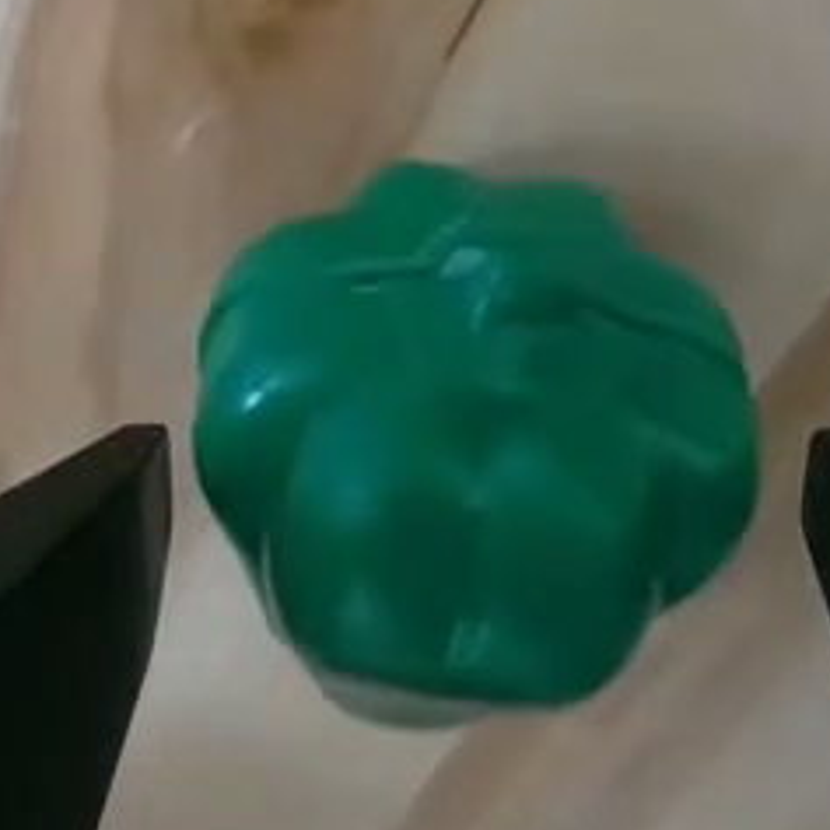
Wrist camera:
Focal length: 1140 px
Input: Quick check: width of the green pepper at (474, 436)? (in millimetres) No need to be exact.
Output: 51
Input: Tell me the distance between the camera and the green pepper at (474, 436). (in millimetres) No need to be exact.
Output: 95
